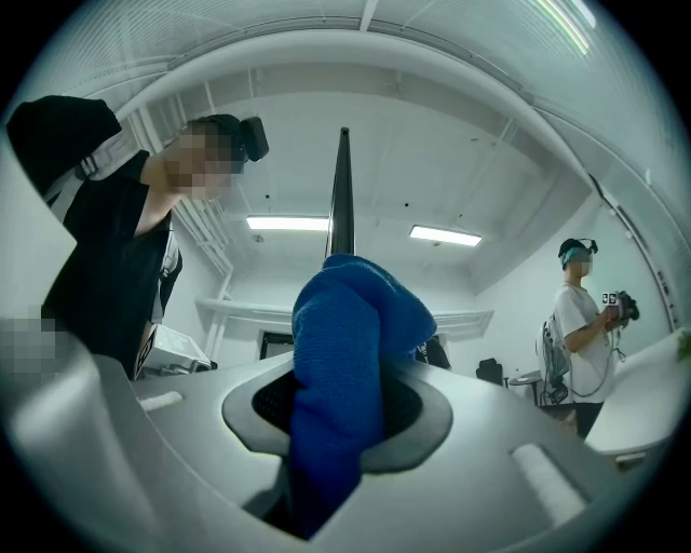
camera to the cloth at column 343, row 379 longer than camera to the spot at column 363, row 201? no
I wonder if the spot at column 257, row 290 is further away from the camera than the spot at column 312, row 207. yes
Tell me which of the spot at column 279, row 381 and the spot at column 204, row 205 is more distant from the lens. spot at column 204, row 205
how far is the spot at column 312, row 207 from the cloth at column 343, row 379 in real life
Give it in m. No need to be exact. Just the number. 2.3
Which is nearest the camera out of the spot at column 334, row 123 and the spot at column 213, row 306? spot at column 334, row 123
